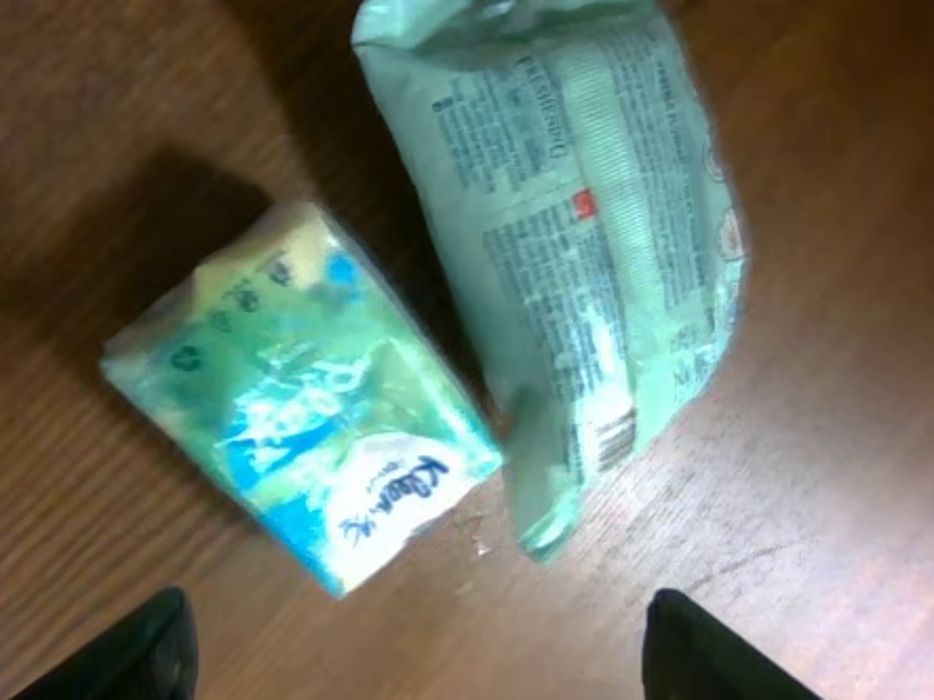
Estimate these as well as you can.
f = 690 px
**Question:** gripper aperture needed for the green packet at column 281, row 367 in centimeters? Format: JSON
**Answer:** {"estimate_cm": 4.8}

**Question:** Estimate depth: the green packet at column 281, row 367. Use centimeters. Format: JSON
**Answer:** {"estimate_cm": 12.6}

